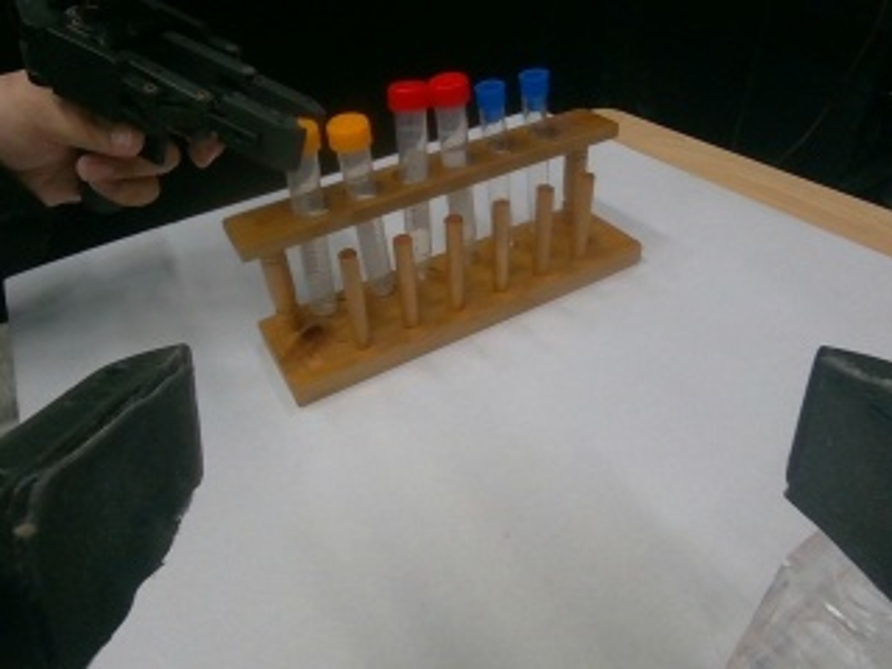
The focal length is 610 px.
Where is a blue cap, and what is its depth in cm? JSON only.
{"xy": [491, 87], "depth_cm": 33.7}
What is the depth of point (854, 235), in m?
0.440
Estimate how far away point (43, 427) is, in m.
0.064
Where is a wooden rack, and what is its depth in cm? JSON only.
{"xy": [525, 268], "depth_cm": 38.1}
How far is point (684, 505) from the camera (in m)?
0.260
